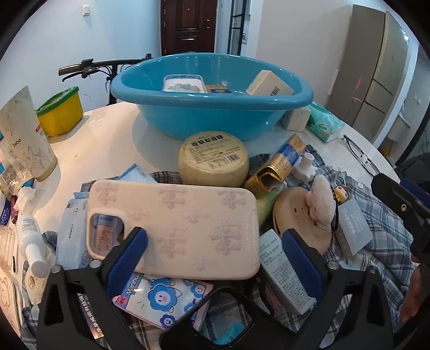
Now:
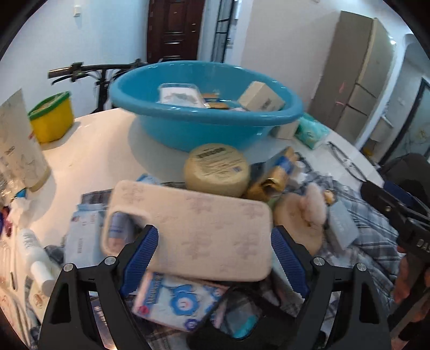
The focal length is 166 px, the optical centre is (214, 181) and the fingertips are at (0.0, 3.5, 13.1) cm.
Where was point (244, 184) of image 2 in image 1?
[240, 174]
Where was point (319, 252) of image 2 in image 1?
[326, 255]
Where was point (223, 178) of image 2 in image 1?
[216, 167]
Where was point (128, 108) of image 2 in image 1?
[124, 97]
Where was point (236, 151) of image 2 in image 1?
[235, 139]
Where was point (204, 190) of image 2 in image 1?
[195, 180]
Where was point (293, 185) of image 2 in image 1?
[302, 180]
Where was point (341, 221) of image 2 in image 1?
[353, 222]
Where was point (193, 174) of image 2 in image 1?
[185, 163]
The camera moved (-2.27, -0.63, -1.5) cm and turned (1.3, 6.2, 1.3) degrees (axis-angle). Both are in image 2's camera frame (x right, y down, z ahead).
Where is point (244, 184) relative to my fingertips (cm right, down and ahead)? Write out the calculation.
Same point in image 1: (240, 174)
Lens distortion: small
With the camera's turn undone = (240, 174) rotated by (-1.3, -6.2, -1.3) degrees = (222, 177)
Parallax in x = 222 - 244 = -22 px
Pixels from centre = 222 - 214 = 8 px
Depth = (focal length * move right - pixels from centre * move ahead) / parallax = (166 * (-2.27) - 8 * (-1.5)) / (-22) = (-376.82 - (-12)) / (-22) = -364.82 / (-22) = 16.6 cm
Right of the camera = (x - centre x) * depth / focal length = (244 - 214) * 16.6 / 166 = 3.0 cm
Down from the camera = (y - centre y) * depth / focal length = (184 - 181) * 16.6 / 166 = 0.3 cm
From the fingertips = (right, down, depth) - fingertips = (3.0, 0.3, 16.6) - (0.0, 3.5, 13.1) = (3.0, -3.2, 3.5) cm
Between the fingers? no
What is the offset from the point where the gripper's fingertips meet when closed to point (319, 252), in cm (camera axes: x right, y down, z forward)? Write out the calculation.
Same point in image 1: (326, 255)
Lens distortion: significant, but it mostly cancels in the depth
With the camera's turn undone = (326, 255) rotated by (-1.3, -6.2, -1.3) degrees = (304, 252)
Parallax in x = 304 - 319 = -15 px
Pixels from centre = 304 - 214 = 90 px
Depth = (focal length * move right - pixels from centre * move ahead) / parallax = (166 * (-2.27) - 90 * (-1.5)) / (-15) = (-376.82 - (-135)) / (-15) = -241.82 / (-15) = 16.1 cm
Right of the camera ≈ 12.9 cm
Down from the camera ≈ 8.7 cm
From the fingertips = (right, down, depth) - fingertips = (12.9, 8.7, 16.1) - (0.0, 3.5, 13.1) = (12.9, 5.2, 3.0) cm
Between the fingers? no
